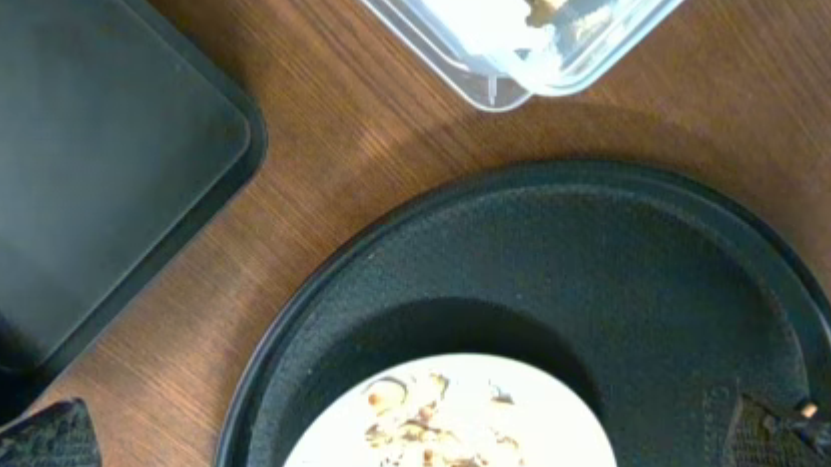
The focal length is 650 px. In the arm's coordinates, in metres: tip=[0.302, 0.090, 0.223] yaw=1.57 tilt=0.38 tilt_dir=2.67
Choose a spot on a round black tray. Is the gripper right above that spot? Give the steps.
Round black tray: at (583, 267)
Going straight down, the gripper lands at: (334, 215)
Gap right in the image ≈ 0.132 m
Gap up in the image ≈ -0.030 m
Image right, in the arm's axes = (cos(yaw), sin(yaw)) = (cos(1.57), sin(1.57)) = (0.001, 1.000)
Image up, in the arm's axes = (-sin(yaw), cos(yaw)) = (-1.000, 0.001)
Move = gap right · image right + gap up · image up = 0.132 · (0.001, 1.000) + (-0.030) · (-1.000, 0.001) = (0.030, 0.132) m
Target = tip + move = (0.302, 0.090) + (0.030, 0.132) = (0.332, 0.222) m
Distance to move = √(0.030² + 0.132²) = 0.135 m
Lined up (within 0.02 m)? 0.135 ≥ 0.02, so no
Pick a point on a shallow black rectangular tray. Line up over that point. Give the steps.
Shallow black rectangular tray: at (19, 137)
Going straight down, the gripper lands at: (334, 215)
Gap right in the image ≈ -0.141 m
Gap up in the image ≈ 0.039 m
Image right, in the arm's axes = (cos(yaw), sin(yaw)) = (cos(1.57), sin(1.57)) = (0.001, 1.000)
Image up, in the arm's axes = (-sin(yaw), cos(yaw)) = (-1.000, 0.001)
Move = gap right · image right + gap up · image up = -0.141 · (0.001, 1.000) + 0.039 · (-1.000, 0.001) = (-0.039, -0.141) m
Target = tip + move = (0.302, 0.090) + (-0.039, -0.141) = (0.263, -0.051) m
Distance to move = √((-0.039)² + (-0.141)²) = 0.146 m
Lined up before the move (within 0.02 m)? 0.146 ≥ 0.02, so no
